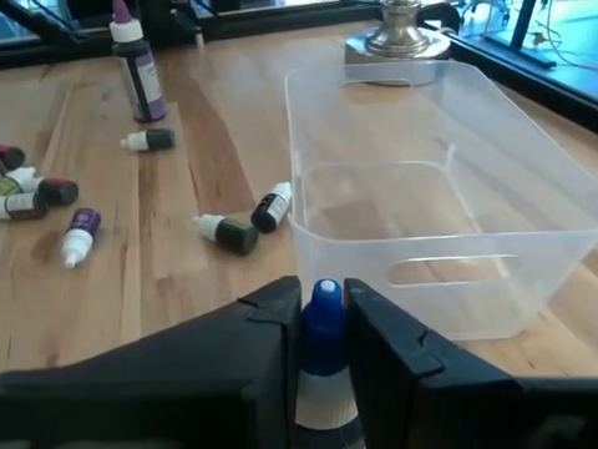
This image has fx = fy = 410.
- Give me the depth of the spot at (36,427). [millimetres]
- Close to 36 mm.
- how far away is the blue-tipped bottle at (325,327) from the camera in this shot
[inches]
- 3.6 in from the camera.
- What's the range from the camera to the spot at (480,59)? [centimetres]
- 49.3 cm or so.
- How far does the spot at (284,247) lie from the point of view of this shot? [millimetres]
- Estimated at 269 mm.
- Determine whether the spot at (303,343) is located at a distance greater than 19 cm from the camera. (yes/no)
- No
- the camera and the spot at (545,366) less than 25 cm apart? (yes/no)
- Yes
